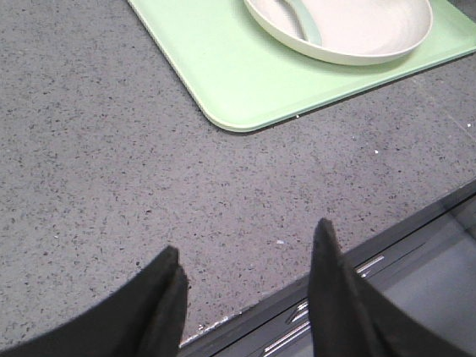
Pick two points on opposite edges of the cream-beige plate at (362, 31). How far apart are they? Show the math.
Actual span ≈ 17.5 cm
Edges: (268, 32), (429, 32)
Apparent span = 429 − 268 = 161 px
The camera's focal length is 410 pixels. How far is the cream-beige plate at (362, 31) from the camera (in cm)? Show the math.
Distance from the camera = focal length × actual span ÷ apparent span = 410 × 17.5 ÷ 161 = 44.6 cm
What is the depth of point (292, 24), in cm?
46.5
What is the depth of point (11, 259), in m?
0.274
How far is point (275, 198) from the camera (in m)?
0.336
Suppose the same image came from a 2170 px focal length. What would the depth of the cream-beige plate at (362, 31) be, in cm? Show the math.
Distance from the camera = focal length × actual span ÷ apparent span = 2170 × 17.5 ÷ 161 = 235.9 cm
